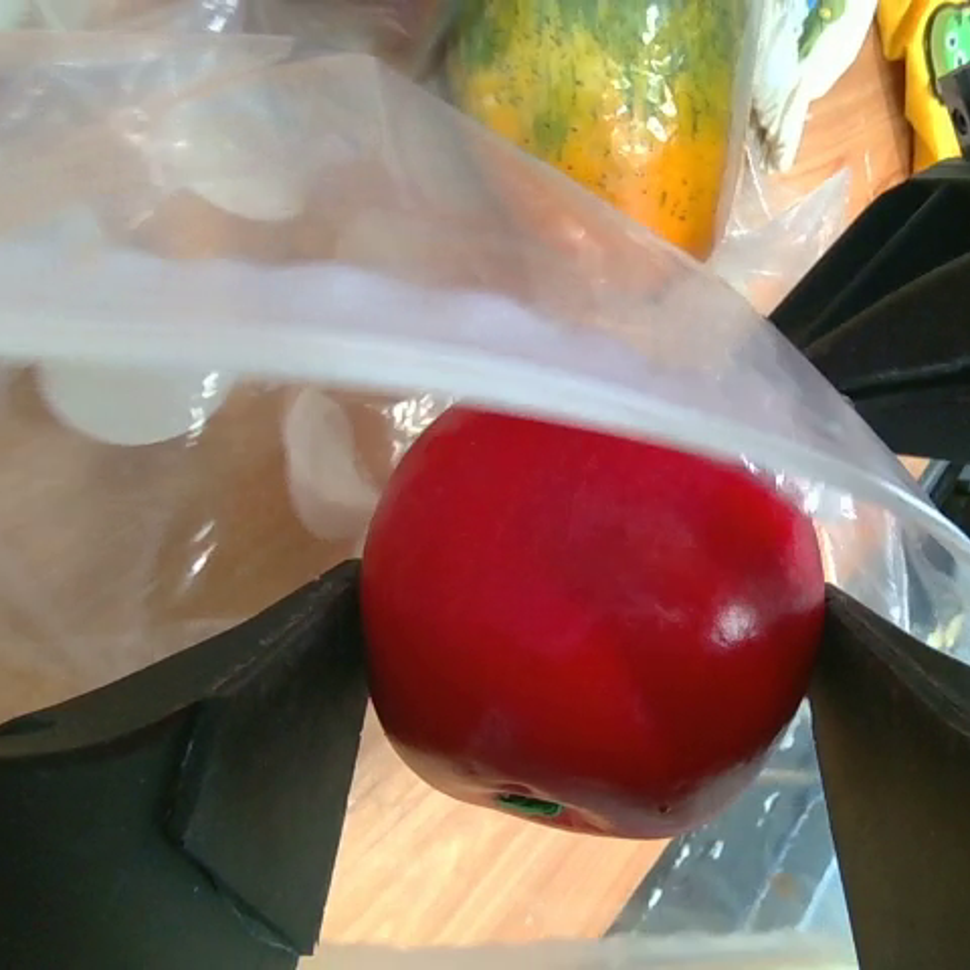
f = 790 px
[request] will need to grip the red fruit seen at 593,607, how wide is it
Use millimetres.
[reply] I'd put it at 68 millimeters.
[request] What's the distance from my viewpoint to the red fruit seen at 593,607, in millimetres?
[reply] It's about 102 millimeters away.
